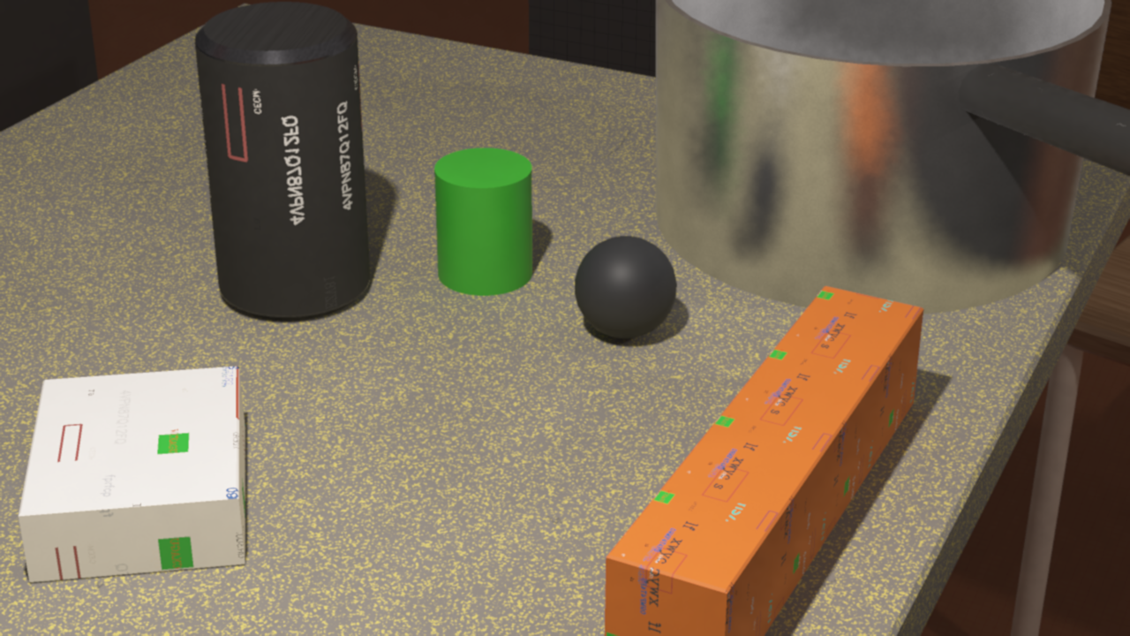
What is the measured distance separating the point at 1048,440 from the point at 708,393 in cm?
119.1

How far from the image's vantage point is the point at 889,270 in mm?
790

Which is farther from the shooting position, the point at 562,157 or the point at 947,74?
the point at 562,157

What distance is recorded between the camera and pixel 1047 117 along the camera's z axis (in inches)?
27.10

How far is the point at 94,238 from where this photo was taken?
86.3 cm

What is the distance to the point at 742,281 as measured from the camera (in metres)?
0.82

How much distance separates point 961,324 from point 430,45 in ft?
1.36

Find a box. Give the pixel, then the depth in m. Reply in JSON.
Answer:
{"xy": [136, 475], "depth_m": 0.640}

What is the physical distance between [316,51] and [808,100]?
0.20 m

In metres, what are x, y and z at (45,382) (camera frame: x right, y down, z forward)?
(-0.194, 0.024, 0.693)

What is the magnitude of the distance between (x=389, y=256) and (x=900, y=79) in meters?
0.25

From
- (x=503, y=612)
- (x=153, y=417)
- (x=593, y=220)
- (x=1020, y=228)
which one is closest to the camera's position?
(x=503, y=612)

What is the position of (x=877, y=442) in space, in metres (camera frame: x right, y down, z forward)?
(0.117, 0.047, 0.695)

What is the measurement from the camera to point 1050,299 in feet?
2.67

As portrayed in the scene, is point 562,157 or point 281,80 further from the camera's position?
point 562,157

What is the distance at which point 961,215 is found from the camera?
781 mm

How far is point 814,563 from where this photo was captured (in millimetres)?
646

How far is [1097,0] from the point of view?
0.83m

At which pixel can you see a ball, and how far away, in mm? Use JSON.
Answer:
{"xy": [625, 287], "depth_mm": 756}
